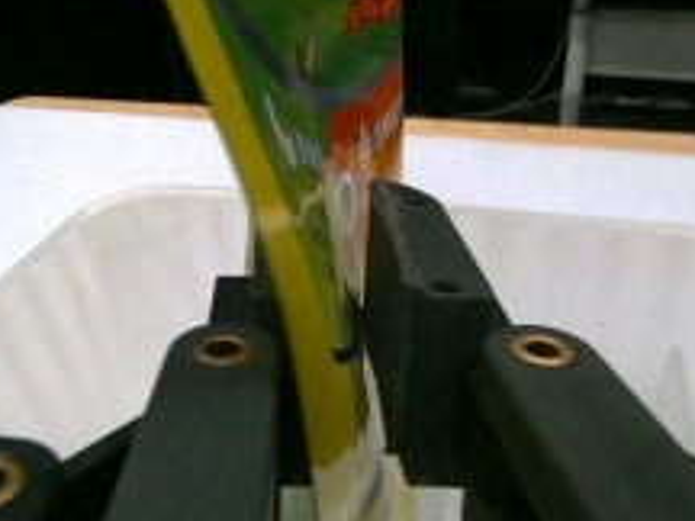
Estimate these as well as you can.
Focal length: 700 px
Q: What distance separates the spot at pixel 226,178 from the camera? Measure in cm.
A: 41.2
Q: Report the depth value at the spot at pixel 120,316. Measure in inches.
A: 8.8
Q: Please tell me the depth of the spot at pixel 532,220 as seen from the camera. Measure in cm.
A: 19.6
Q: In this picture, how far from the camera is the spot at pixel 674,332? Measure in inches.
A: 7.7
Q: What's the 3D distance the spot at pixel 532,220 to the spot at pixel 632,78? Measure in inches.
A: 64.2
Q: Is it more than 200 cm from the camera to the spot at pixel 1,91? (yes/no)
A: no
